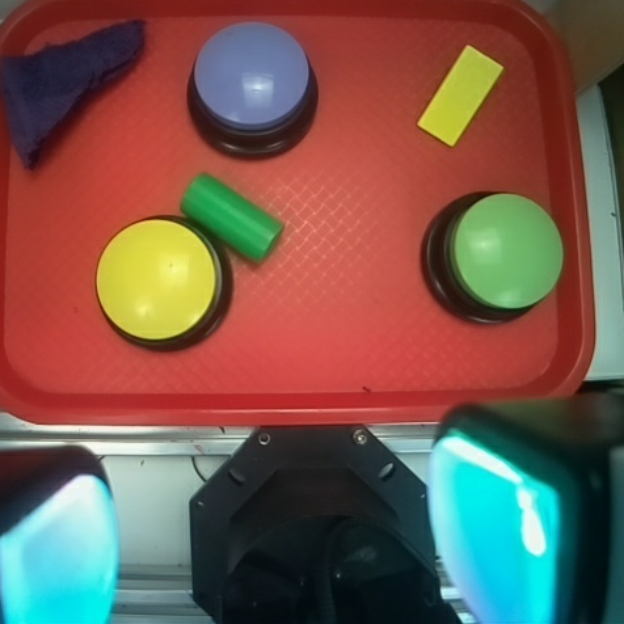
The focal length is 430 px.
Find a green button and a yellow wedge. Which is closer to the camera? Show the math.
Green button: at (507, 249), depth ≈ 25.3 cm
Yellow wedge: at (460, 95), depth ≈ 28.2 cm
Comparison: 25.3 < 28.2
Closer: green button
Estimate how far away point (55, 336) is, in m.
0.28
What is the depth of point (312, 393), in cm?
28.3
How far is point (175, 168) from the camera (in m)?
0.29
